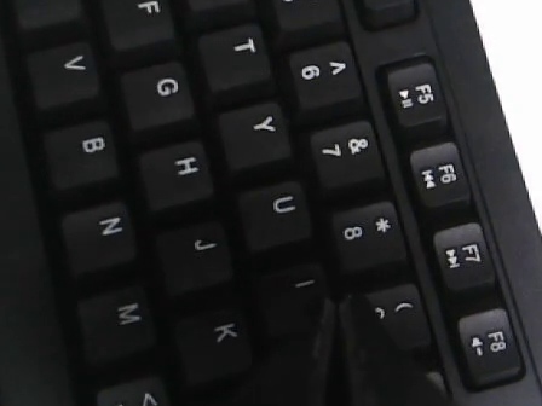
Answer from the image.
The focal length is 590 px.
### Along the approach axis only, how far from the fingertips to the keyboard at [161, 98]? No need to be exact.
about 3 centimeters

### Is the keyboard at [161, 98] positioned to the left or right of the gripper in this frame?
left

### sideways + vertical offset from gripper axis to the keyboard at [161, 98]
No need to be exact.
4 centimeters left; 5 centimeters up

